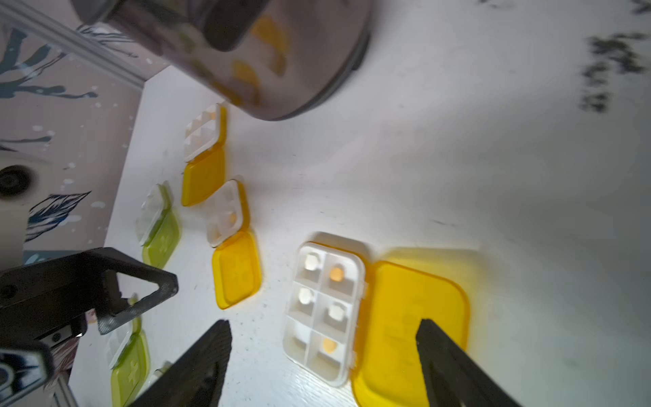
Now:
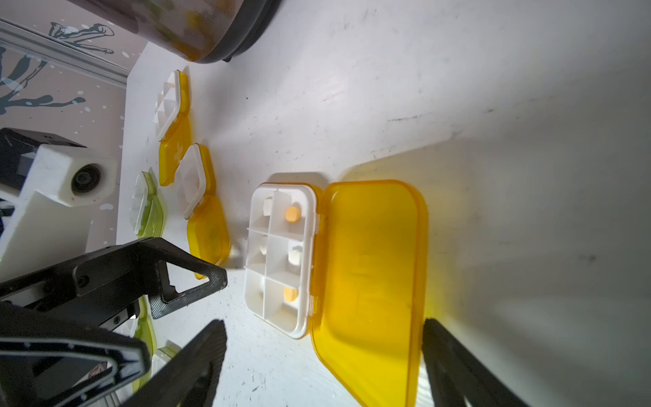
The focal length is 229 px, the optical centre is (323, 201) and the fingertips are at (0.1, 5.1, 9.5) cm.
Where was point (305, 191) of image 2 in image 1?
[355, 260]
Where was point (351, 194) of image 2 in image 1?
[397, 272]
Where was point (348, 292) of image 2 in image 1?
[387, 352]
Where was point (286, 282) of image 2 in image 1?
[327, 334]
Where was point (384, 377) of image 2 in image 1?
out of view
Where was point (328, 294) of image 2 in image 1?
[367, 351]
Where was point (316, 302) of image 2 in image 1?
[357, 357]
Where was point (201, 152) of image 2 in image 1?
[239, 188]
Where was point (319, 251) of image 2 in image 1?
[364, 314]
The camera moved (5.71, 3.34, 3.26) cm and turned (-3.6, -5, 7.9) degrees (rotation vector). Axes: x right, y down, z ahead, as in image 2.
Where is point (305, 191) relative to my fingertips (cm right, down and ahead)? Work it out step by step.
In image 1: (355, 260)
Lens distortion: small
With the camera's turn undone = (355, 260) rotated by (3.6, 5, -7.9) degrees = (382, 239)
Parallax in x = 382 - 305 = 77 px
Pixels from centre = 382 - 323 = 59 px
Depth = (focal length * move right - pixels from centre * move ahead) / parallax = (229 * 5.71 - 59 * 3.26) / 77 = (1307.59 - 192.34) / 77 = 1115.25 / 77 = 14.5 cm
Right of the camera = (x - centre x) * depth / focal length = (305 - 323) * 14.5 / 229 = -1.1 cm
Down from the camera = (y - centre y) * depth / focal length = (191 - 201) * 14.5 / 229 = -0.6 cm
From the fingertips = (right, down, depth) - fingertips = (-1.1, -0.6, 14.5) - (0.1, 5.1, 9.5) = (-1.2, -5.7, 5.0) cm
Between the fingers? no
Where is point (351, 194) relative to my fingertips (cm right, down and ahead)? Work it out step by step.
In image 1: (397, 272)
Lens distortion: small
With the camera's turn undone = (397, 272) rotated by (3.6, 5, -7.9) degrees = (427, 246)
Parallax in x = 427 - 351 = 76 px
Pixels from centre = 427 - 323 = 104 px
Depth = (focal length * move right - pixels from centre * move ahead) / parallax = (229 * 5.71 - 104 * 3.26) / 76 = (1307.59 - 339.04) / 76 = 968.55 / 76 = 12.7 cm
Right of the camera = (x - centre x) * depth / focal length = (351 - 323) * 12.7 / 229 = 1.6 cm
Down from the camera = (y - centre y) * depth / focal length = (194 - 201) * 12.7 / 229 = -0.4 cm
From the fingertips = (right, down, depth) - fingertips = (1.6, -0.4, 12.7) - (0.1, 5.1, 9.5) = (1.5, -5.5, 3.2) cm
Between the fingers? no
